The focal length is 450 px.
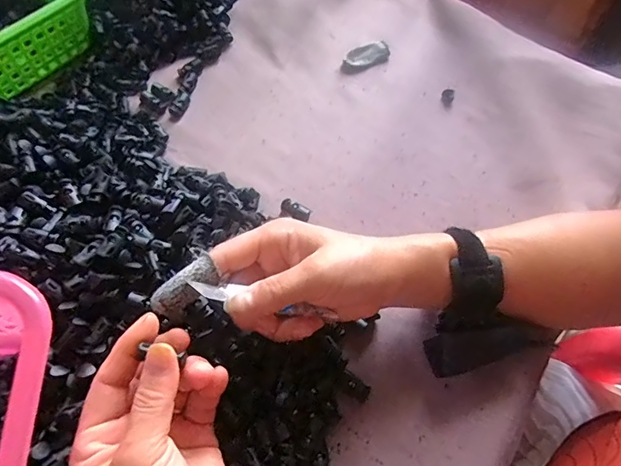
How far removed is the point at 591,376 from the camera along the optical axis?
0.422 metres

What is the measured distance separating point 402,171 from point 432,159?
35 mm

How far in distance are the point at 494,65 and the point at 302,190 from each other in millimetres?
261

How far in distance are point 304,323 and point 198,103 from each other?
0.293 metres

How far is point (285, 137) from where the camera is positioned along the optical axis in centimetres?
45.9

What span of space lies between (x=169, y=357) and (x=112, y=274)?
11.5 centimetres

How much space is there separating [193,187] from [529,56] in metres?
0.384

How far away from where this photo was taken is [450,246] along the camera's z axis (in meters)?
0.304

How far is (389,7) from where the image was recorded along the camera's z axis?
0.581 meters

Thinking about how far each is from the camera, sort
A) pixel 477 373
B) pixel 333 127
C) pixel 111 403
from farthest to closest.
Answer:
pixel 333 127 → pixel 477 373 → pixel 111 403

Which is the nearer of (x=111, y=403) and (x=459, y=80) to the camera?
(x=111, y=403)

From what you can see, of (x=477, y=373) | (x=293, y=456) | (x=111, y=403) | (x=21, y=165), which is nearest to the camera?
(x=111, y=403)

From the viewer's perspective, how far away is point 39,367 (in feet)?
0.809

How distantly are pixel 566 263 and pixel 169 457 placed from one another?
0.919ft

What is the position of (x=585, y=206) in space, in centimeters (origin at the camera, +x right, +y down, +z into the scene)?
(26.4, -2.6, 41.7)

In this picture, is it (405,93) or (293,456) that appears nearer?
(293,456)

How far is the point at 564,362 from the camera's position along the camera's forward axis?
17.42 inches

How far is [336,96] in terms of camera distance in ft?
1.612

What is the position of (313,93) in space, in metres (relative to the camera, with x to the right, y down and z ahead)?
(0.003, -0.154, 0.494)

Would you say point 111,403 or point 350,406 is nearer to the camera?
point 111,403

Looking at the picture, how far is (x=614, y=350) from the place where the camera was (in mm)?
388

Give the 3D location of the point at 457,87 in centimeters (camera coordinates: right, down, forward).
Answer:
(16.2, -16.0, 48.4)

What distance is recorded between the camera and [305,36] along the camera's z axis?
53.1cm
